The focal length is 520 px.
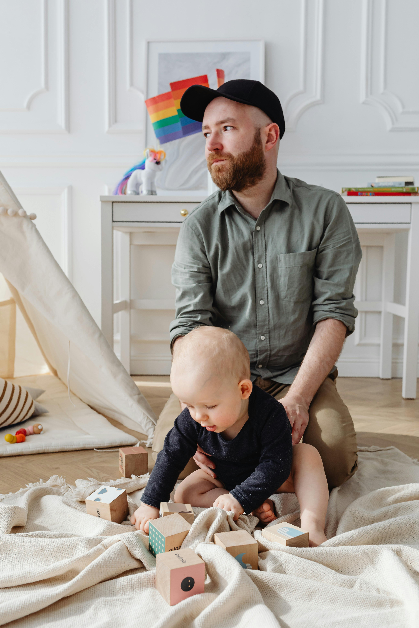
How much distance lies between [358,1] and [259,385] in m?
1.92

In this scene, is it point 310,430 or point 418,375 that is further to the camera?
point 418,375

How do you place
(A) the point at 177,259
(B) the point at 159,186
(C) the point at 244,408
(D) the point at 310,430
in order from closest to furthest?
(C) the point at 244,408 → (D) the point at 310,430 → (A) the point at 177,259 → (B) the point at 159,186

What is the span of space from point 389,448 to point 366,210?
3.11 feet

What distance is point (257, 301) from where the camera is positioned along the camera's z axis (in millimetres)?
1292

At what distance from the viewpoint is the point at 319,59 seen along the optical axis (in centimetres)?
229

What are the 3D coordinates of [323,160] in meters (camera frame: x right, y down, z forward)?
(0.51, -0.69, 2.32)

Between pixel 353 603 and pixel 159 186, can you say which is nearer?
pixel 353 603

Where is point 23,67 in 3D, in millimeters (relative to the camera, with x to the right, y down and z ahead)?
(-861, -1141, 2387)

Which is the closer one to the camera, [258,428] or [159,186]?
[258,428]

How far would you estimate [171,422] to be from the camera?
122cm

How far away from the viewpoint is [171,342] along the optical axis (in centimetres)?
129

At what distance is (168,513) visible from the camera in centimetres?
88

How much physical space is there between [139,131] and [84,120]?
10.7 inches

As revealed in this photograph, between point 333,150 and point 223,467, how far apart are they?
5.76ft

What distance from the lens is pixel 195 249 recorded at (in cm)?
132

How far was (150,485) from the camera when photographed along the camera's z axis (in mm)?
952

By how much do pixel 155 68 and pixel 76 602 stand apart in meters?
2.18

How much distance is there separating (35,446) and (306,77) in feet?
6.28

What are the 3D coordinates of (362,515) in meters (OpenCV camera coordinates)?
(0.29, 0.38, 0.97)

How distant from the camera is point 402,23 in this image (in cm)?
227

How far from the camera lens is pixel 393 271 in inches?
91.8

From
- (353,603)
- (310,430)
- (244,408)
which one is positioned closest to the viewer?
(353,603)
